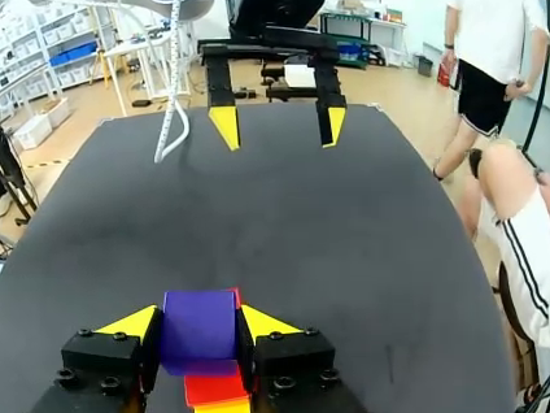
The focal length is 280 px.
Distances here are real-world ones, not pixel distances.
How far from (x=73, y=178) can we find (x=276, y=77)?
2.72 m

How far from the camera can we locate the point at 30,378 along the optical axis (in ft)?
0.51

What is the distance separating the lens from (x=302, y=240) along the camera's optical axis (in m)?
0.32

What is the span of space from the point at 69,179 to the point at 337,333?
0.48m

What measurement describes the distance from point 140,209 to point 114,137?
0.852 ft

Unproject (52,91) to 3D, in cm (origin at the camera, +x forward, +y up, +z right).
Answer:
(309.1, 197.0, -348.6)

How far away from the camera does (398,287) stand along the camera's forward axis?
0.27 meters

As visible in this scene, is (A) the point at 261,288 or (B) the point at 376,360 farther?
(A) the point at 261,288

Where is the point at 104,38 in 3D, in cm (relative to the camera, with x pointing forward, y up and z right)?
(295.6, 260.1, -237.0)

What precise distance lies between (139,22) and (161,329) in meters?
0.52

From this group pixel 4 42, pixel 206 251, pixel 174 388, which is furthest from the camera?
pixel 4 42

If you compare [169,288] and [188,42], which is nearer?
[169,288]

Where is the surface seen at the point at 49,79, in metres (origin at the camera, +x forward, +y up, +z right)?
(3.015, 2.183, -3.529)

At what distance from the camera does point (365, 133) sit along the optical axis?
506 millimetres

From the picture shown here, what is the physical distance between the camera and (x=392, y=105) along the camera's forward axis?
2.55 metres

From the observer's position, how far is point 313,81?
2281 mm

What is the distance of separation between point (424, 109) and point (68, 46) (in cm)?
514.4

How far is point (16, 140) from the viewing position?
1915 mm

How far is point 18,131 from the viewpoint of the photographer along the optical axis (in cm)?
187.6

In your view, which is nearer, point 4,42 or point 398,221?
point 398,221

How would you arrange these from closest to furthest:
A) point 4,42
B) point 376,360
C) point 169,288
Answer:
point 376,360
point 169,288
point 4,42

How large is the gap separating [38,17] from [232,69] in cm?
344.8

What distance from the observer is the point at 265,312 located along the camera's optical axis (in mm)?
252
